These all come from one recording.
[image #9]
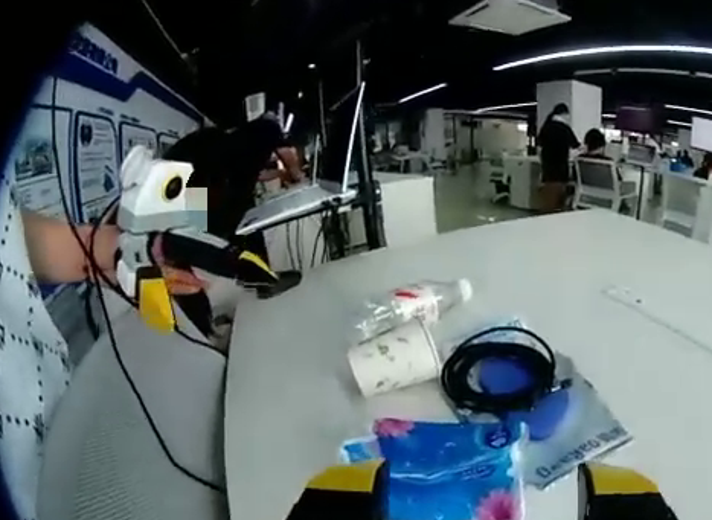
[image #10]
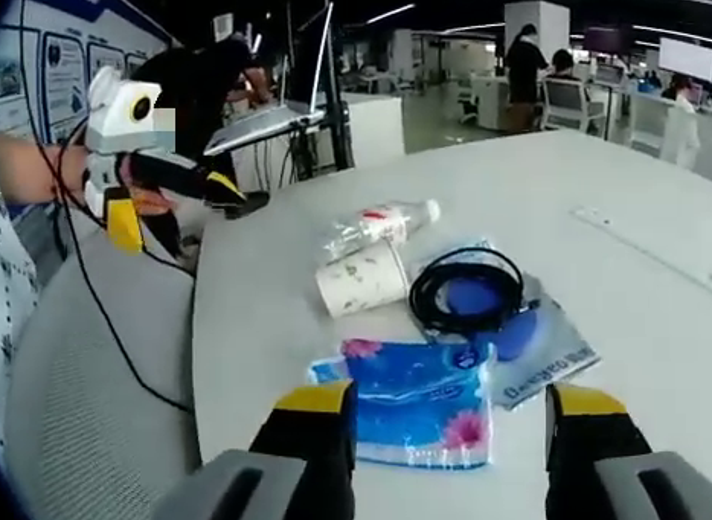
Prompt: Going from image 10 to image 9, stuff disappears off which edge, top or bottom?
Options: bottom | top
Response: bottom

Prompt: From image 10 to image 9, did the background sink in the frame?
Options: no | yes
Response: yes

